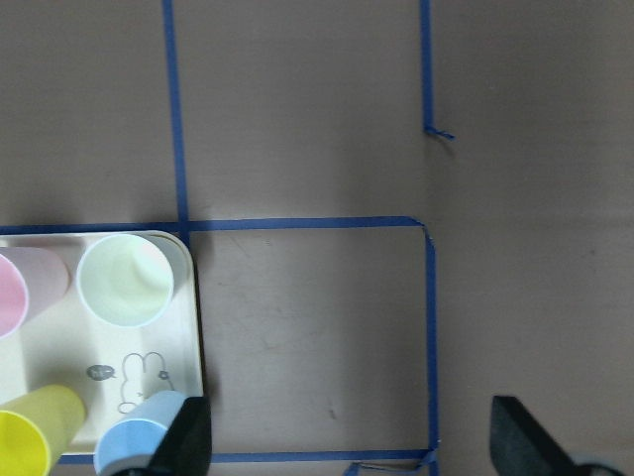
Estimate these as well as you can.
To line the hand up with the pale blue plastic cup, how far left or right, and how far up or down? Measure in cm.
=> left by 18.2 cm / down by 14.9 cm
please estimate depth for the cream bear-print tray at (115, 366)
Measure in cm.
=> approx. 45.9 cm
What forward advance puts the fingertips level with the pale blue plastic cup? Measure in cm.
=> approx. 23.6 cm
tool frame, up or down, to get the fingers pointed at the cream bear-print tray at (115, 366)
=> down
